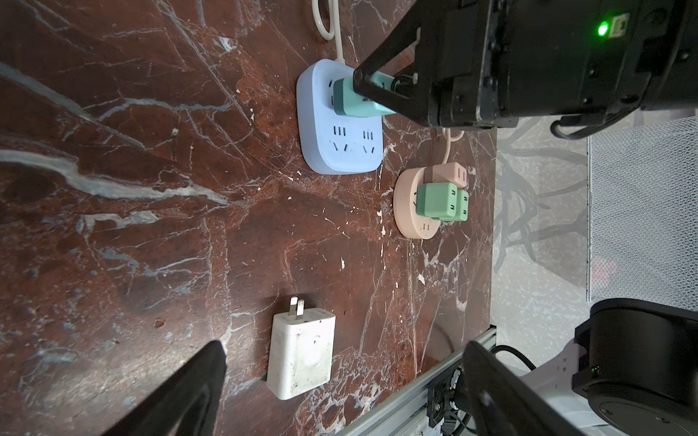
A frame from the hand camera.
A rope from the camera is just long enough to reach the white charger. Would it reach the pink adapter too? no
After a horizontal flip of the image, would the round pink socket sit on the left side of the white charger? yes
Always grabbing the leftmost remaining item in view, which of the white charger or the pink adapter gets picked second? the pink adapter
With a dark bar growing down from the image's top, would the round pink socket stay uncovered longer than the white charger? no
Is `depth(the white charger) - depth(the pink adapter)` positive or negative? negative
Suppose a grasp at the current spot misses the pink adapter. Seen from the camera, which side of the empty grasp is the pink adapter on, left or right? right
